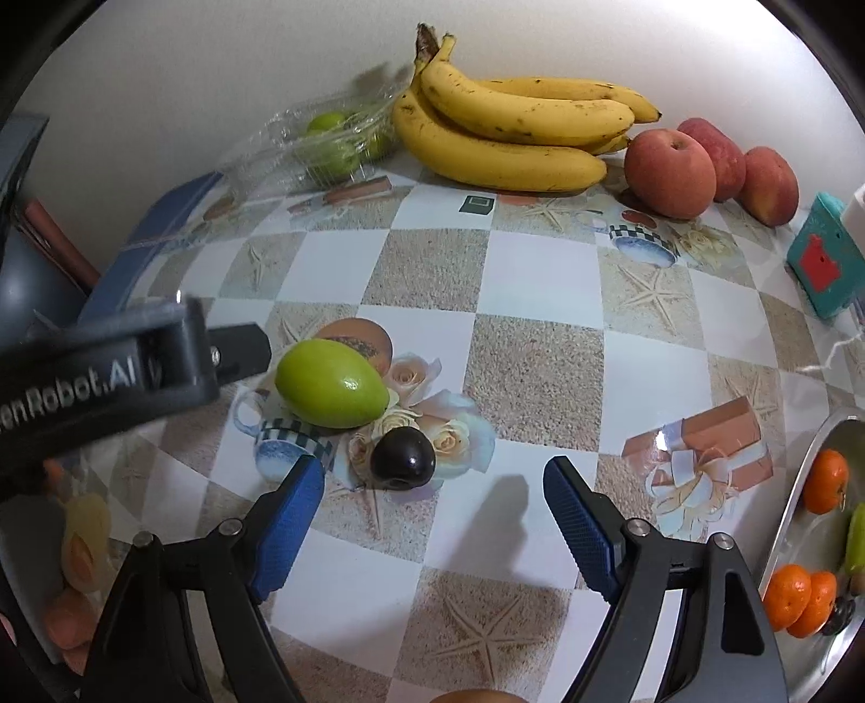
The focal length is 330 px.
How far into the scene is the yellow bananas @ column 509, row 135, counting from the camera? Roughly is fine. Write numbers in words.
Eighteen centimetres
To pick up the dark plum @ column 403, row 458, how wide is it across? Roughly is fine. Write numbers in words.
Three centimetres
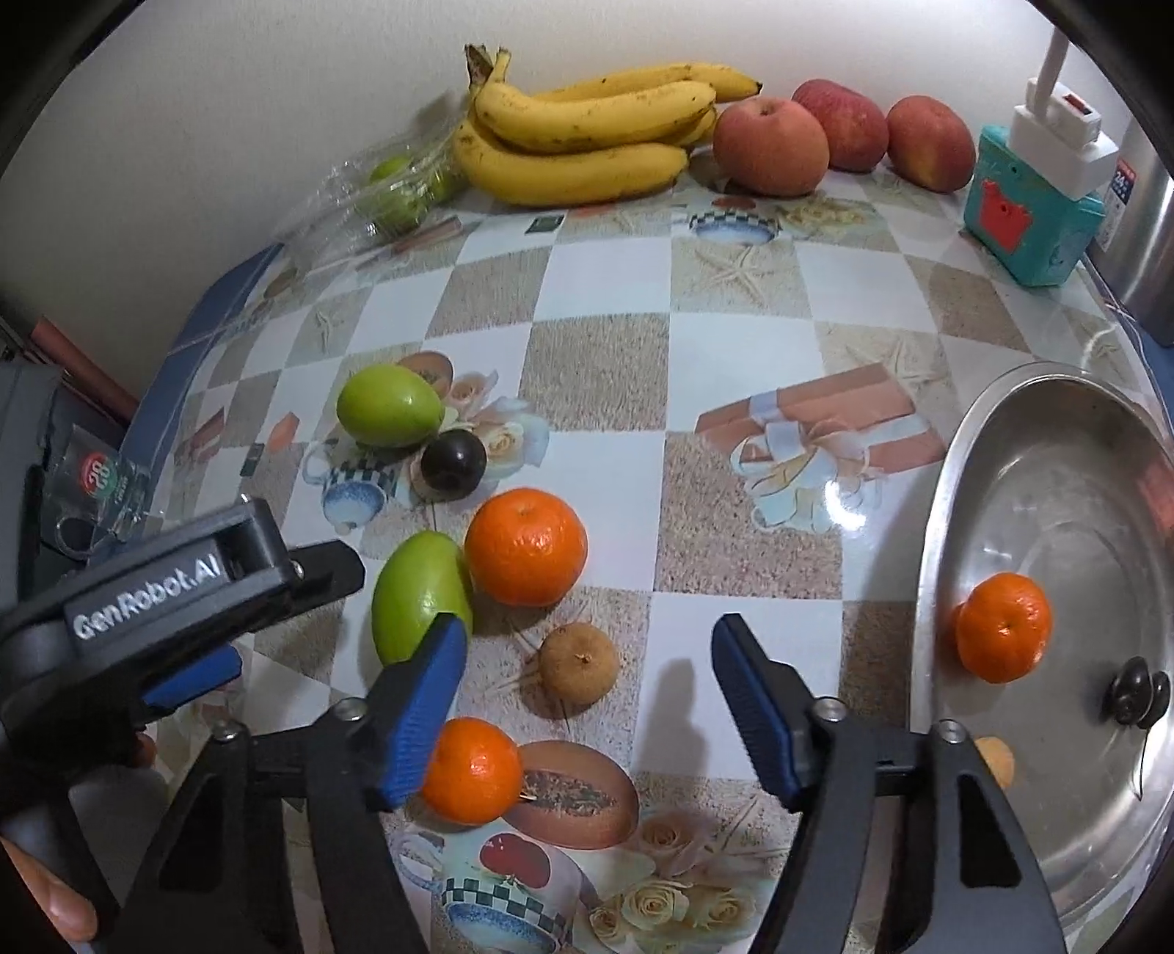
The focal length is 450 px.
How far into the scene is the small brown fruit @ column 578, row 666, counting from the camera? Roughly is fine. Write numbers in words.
Twelve centimetres
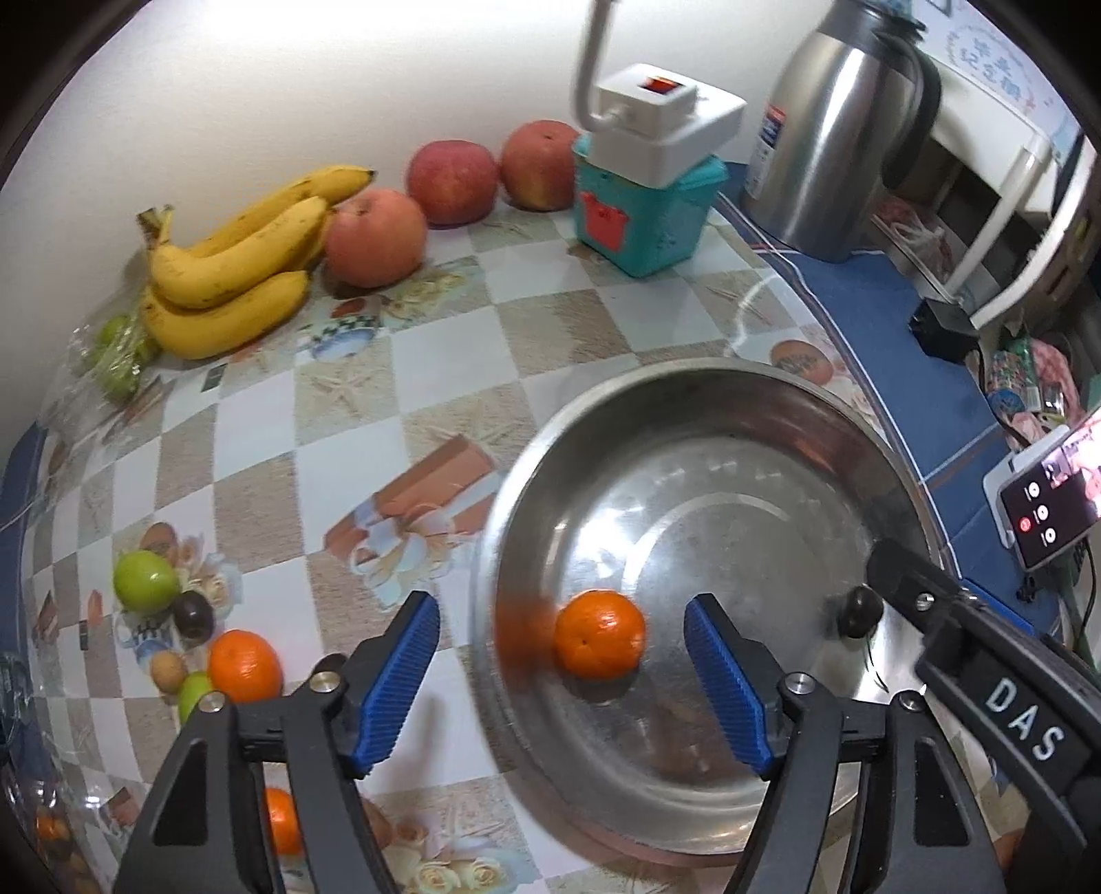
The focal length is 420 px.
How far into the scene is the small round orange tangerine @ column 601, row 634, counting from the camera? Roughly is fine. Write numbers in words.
Fifteen centimetres
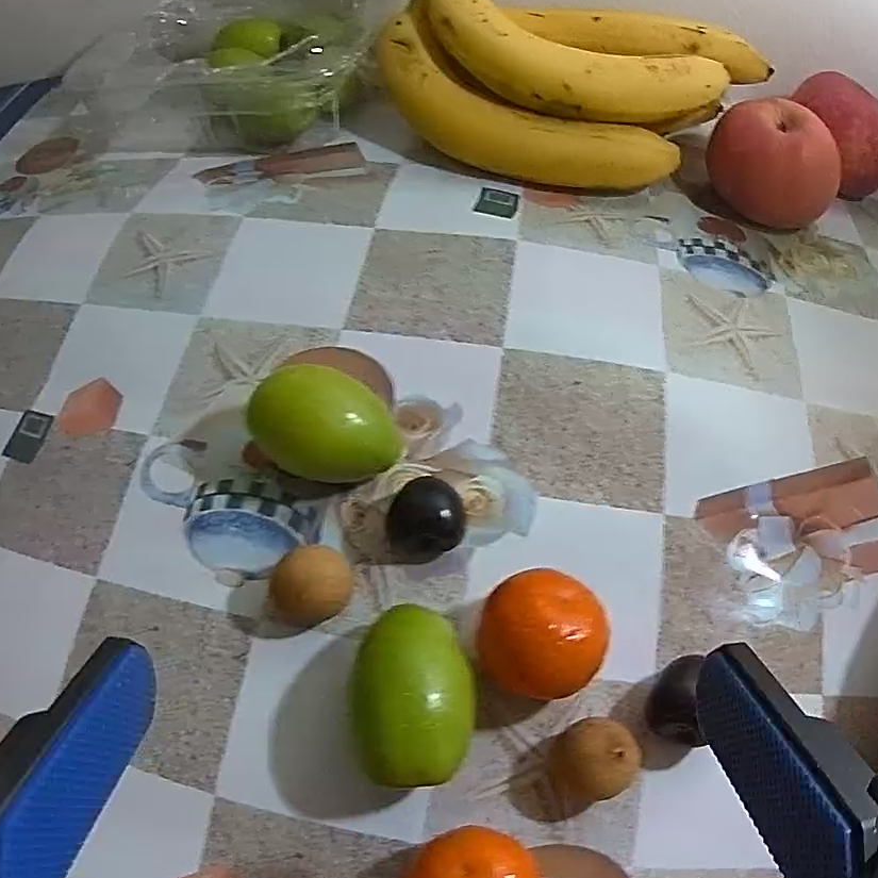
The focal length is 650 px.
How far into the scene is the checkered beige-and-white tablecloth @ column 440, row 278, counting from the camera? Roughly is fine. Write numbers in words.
Twenty-eight centimetres
